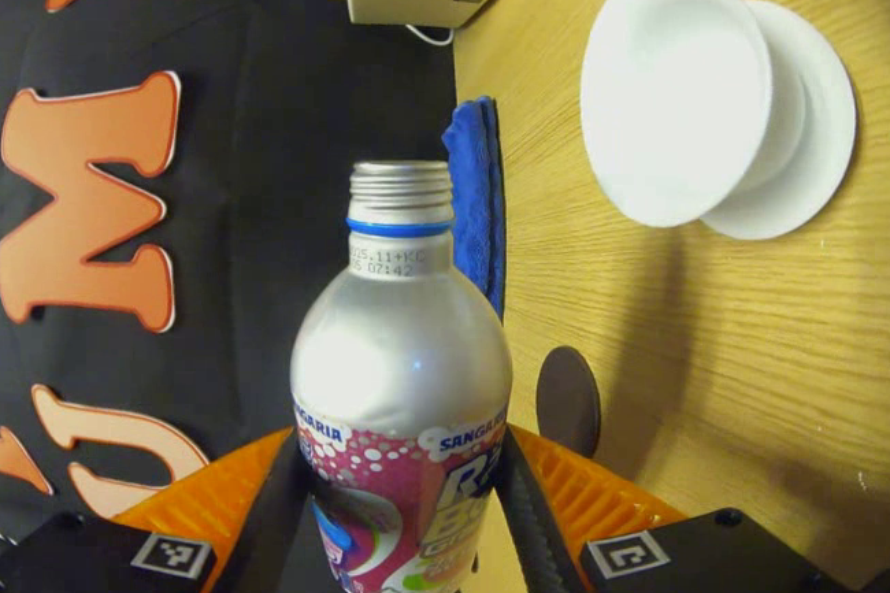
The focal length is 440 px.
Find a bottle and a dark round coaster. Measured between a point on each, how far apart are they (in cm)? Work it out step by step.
Bottle: at (401, 375), depth ≈ 8.9 cm
Dark round coaster: at (566, 399), depth ≈ 25.0 cm
Difference in the image plane ≈ 13.0 cm
Depth difference = 25.0 - 8.9 = 16.1 cm
Straight-line distance = √(difference in the image plane² + depth difference²) = √(13.0² + 16.1²) = 20.7 cm
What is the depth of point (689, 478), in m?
0.133
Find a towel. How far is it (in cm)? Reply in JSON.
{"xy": [468, 139], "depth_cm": 40.9}
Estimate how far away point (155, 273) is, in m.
0.494
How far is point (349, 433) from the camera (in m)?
0.090
